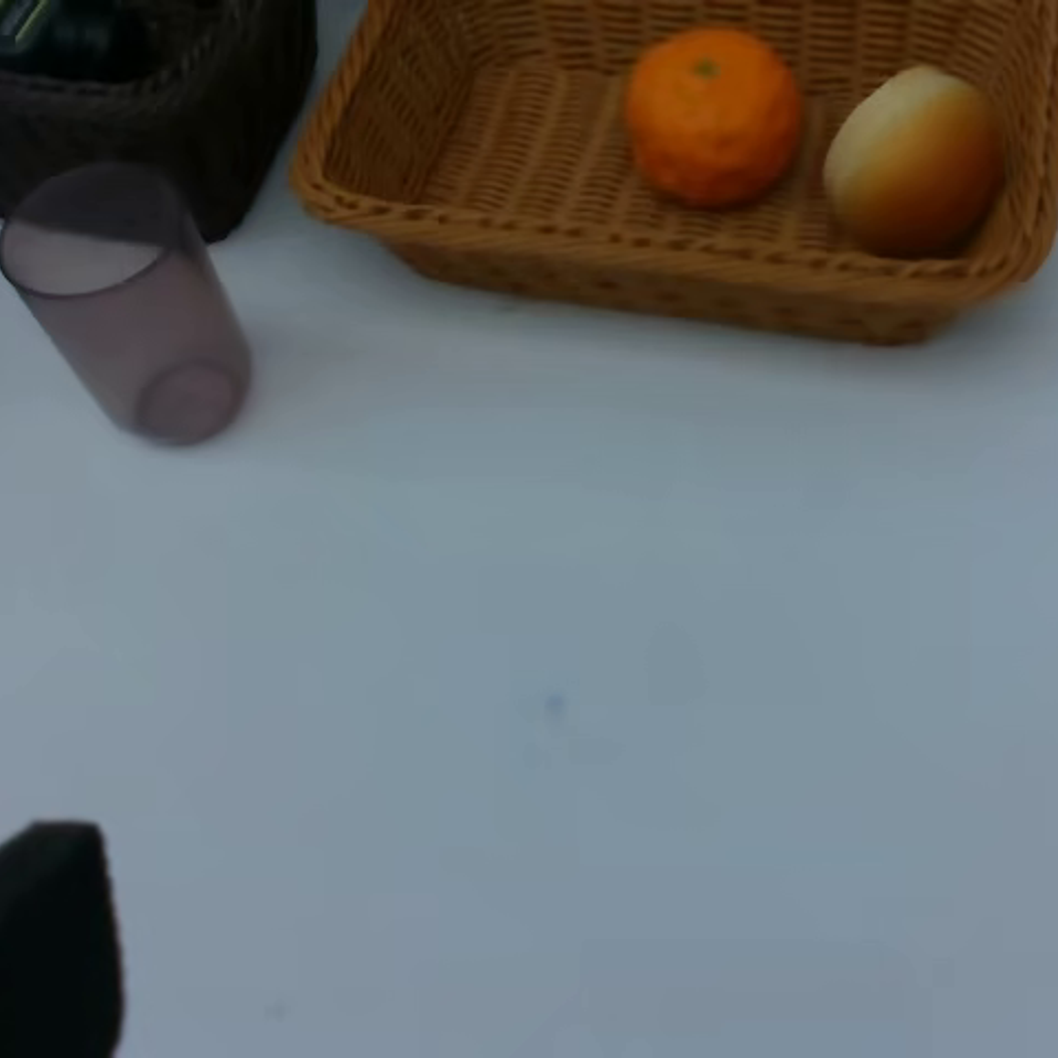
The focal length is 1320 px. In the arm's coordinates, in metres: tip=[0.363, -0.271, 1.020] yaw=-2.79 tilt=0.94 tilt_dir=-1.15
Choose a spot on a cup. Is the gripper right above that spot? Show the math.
Cup: pixel (122, 305)
Where the gripper would land: below the picture
Error right in the picture ≈ -0.186 m
Error up in the picture ≈ 0.281 m
Picture right, in the arm's axes = (cos(yaw), sin(yaw)) = (cos(-2.79), sin(-2.79)) = (-0.939, -0.344)
Picture up, in the arm's axes = (-sin(yaw), cos(yaw)) = (0.344, -0.939)
Move = error right × picture right + error up × picture up = -0.186 × (-0.939, -0.344) + 0.281 × (0.344, -0.939) = (0.271, -0.200) m
New position = tip + move = (0.363, -0.271) + (0.271, -0.200) = (0.634, -0.471) m
Distance to move = √(0.271² + (-0.200)²) = 0.337 m
Lined up (within 0.02 m)? 0.337 ≥ 0.02, so no
